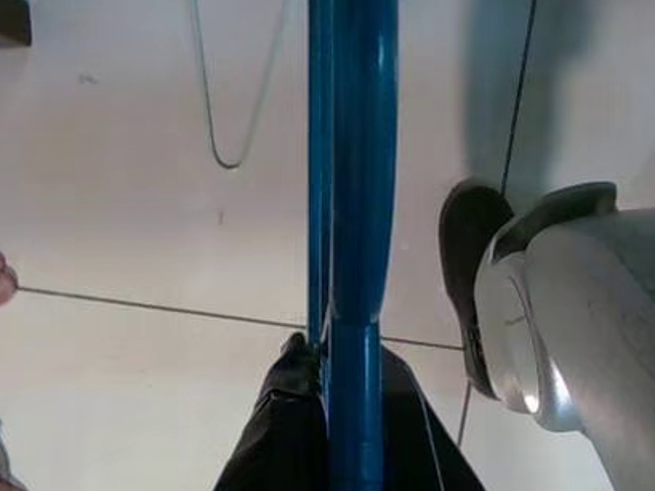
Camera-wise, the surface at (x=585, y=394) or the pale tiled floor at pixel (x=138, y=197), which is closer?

the surface at (x=585, y=394)

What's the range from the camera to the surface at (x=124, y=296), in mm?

604 millimetres

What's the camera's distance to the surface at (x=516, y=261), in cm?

31.5 centimetres

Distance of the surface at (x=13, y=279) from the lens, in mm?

610 millimetres

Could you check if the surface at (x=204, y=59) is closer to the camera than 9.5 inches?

no

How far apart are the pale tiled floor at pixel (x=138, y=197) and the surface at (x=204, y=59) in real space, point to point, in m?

0.136 metres

